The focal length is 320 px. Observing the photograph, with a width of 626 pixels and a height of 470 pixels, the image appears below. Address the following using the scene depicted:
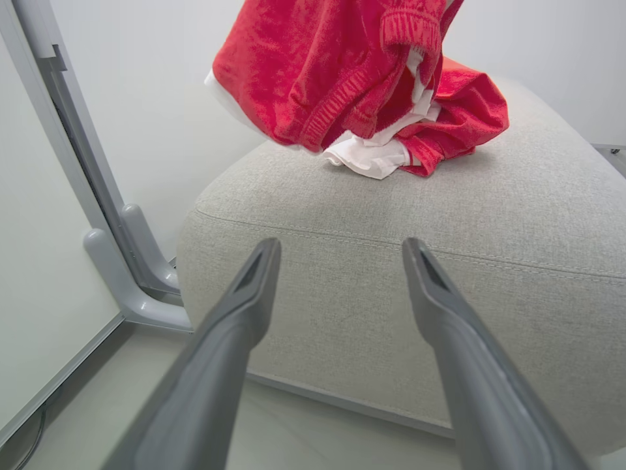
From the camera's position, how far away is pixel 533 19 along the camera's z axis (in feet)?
3.25

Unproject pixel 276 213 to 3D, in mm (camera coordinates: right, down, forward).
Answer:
(-38, -23, 342)

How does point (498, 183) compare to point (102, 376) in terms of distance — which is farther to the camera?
point (102, 376)

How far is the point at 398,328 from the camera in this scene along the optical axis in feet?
0.97

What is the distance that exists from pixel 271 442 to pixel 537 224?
1.498ft

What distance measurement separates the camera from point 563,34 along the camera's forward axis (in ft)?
3.21

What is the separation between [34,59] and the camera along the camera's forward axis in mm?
437

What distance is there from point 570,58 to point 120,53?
4.469ft

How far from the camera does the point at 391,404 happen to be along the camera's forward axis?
36.2 centimetres

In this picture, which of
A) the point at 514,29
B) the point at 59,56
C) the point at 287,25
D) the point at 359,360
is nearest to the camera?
the point at 287,25

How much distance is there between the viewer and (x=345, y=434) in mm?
472

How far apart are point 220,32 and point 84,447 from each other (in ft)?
2.75

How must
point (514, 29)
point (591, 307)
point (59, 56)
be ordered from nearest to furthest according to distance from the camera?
1. point (591, 307)
2. point (59, 56)
3. point (514, 29)

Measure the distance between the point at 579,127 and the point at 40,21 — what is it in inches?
62.26

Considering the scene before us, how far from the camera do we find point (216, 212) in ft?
1.22

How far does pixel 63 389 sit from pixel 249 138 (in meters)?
0.69

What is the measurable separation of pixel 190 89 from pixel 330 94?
0.61 meters

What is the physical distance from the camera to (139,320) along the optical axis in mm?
620

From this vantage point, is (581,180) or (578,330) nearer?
(578,330)

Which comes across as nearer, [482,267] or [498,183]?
[482,267]

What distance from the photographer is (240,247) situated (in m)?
0.35

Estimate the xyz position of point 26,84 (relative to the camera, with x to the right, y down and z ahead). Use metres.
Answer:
(-0.369, -0.194, 0.427)

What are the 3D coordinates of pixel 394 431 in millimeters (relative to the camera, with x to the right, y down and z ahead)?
(118, 289, 463)
